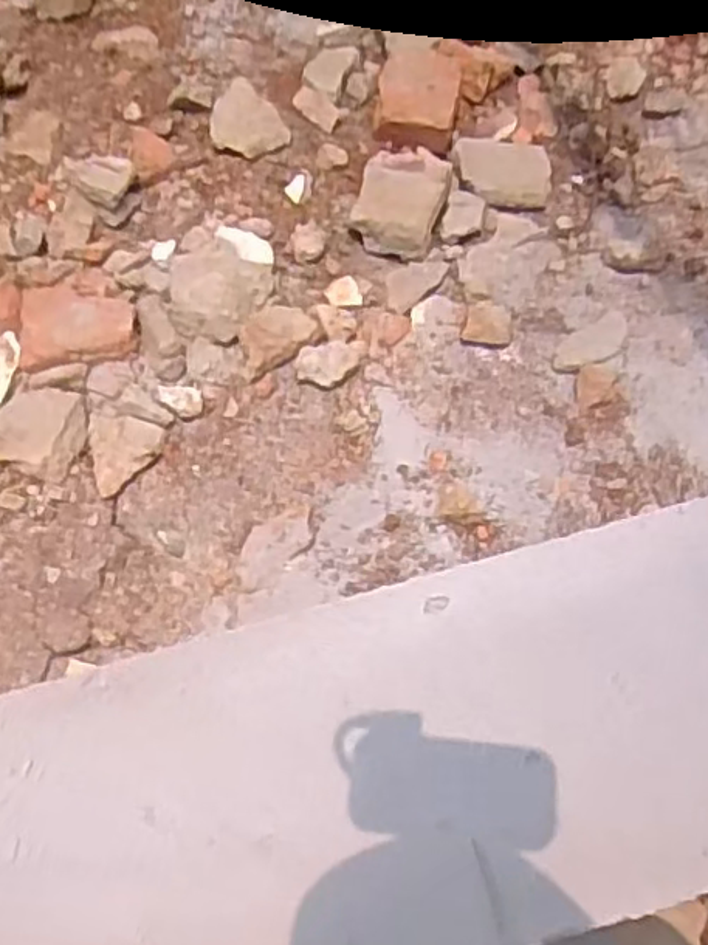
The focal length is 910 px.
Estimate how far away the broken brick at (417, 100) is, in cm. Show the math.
Edge pixels: (431, 49), (431, 152)
Actual size ≈ 10.5 cm
Size in pixels = 152 - 49 = 103 px
Depth = focal length × actual size / size in pixels = 910 × 10.5 / 103 = 92.8 cm
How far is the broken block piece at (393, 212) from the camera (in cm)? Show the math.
Edge pixels: (420, 151), (386, 256)
Actual size ≈ 10.7 cm
Size in pixels = √((420 - 386)² + (256 - 151)²) = 110 px
Depth = focal length × actual size / size in pixels = 910 × 10.7 / 110 = 88.5 cm
